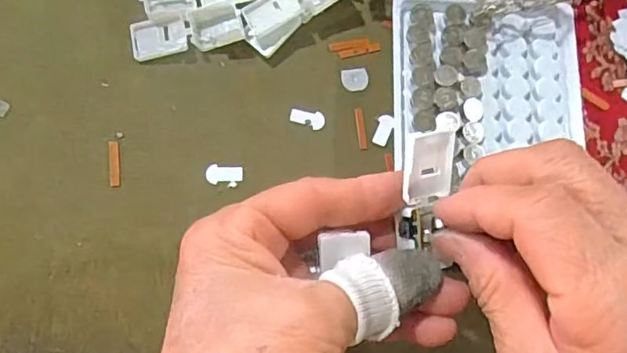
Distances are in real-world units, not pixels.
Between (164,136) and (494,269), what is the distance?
16.3 cm

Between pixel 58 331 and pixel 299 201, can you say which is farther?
pixel 58 331

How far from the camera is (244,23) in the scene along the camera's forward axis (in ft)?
0.91

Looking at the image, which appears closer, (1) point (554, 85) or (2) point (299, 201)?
(2) point (299, 201)

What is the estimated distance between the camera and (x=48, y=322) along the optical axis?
24.1cm

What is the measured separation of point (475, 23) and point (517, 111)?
0.158 feet

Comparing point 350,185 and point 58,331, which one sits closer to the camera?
point 350,185

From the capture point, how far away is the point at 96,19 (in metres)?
0.28

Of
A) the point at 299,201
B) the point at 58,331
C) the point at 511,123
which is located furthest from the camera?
the point at 511,123

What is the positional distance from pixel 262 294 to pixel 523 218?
8.2 centimetres

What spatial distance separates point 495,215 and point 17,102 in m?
0.22

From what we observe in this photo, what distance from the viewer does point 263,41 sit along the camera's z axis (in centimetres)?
27.7

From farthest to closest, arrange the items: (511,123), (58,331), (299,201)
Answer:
(511,123), (58,331), (299,201)

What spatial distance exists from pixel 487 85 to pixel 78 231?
0.21 metres

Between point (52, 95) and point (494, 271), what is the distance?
0.706ft

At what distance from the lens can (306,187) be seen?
0.20m

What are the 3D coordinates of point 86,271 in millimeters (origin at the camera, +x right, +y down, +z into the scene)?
(-102, 43, 248)

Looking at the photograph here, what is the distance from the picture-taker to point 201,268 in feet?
0.59

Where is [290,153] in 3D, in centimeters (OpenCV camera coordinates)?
(-1.1, -1.1, 27.1)

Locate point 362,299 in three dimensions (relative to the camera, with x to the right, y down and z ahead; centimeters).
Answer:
(1.6, 4.0, 17.8)

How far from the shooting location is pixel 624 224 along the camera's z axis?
15.9 cm

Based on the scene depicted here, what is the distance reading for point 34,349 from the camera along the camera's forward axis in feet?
0.78

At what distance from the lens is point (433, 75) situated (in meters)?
0.27
